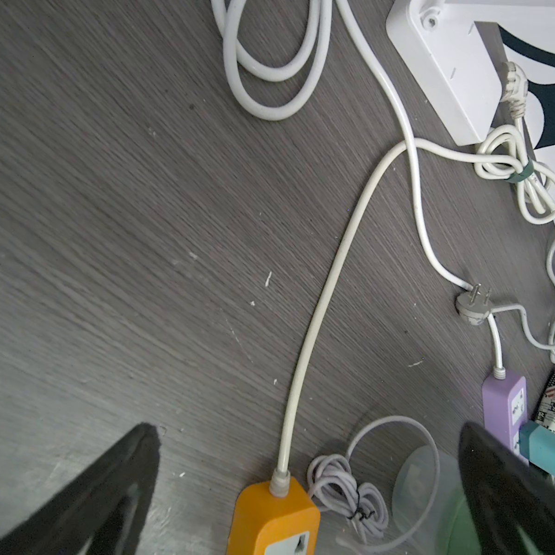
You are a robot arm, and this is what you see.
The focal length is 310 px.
Query: Say whether I should move up or down, in my camera's view, to point at the adapter @ column 275, row 525.
Result: down
